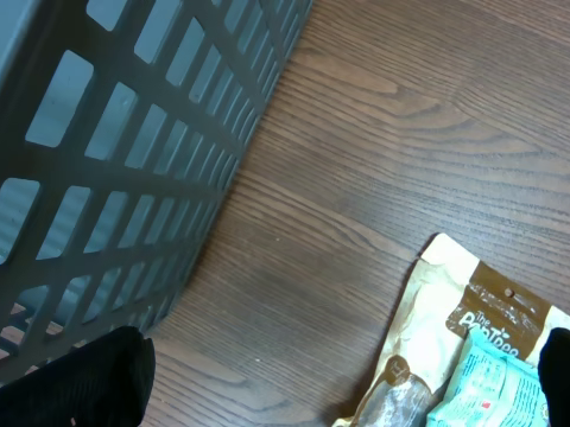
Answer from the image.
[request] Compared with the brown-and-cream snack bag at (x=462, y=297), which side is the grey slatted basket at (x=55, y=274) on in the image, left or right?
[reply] left
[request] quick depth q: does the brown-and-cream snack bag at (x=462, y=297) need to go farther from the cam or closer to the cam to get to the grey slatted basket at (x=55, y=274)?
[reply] closer
